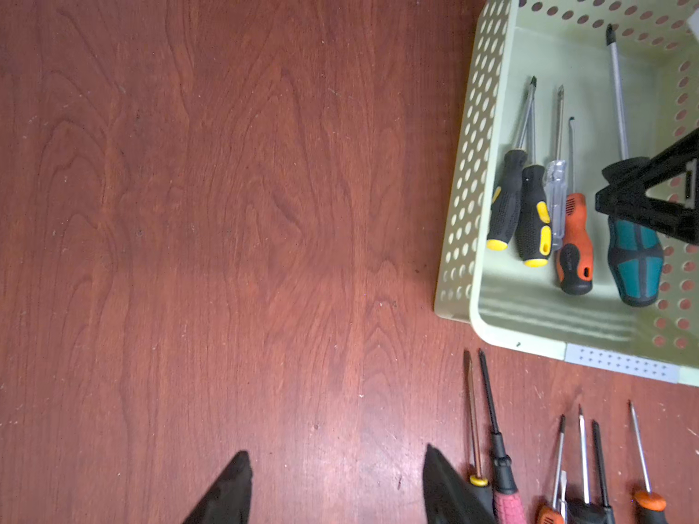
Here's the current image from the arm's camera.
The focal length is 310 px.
Looking at the image, is the teal-and-black-handled screwdriver at (634,259) situated on the gripper's left or right?
(A) right
(B) left
(A)
Would moving the gripper 30 cm in its pointing direction leave it still before the orange-and-black-handled screwdriver at (574,248)?
(A) No
(B) Yes
(A)
How far ahead of the fingertips, in the direction they point, is the grey dotted strip at (623,365)?
(A) 18.0 cm
(B) 4.6 cm
(C) 35.9 cm
(D) 9.1 cm
(D)
How much do the fingers need to go left or right to get in line with the orange-and-black-handled screwdriver at (574,248)?
(A) right: 20.3 cm
(B) left: 20.3 cm
(A)
The grey dotted strip at (623,365) sideways from the fingers: how far?
(A) left: 18.0 cm
(B) right: 18.0 cm
(B)
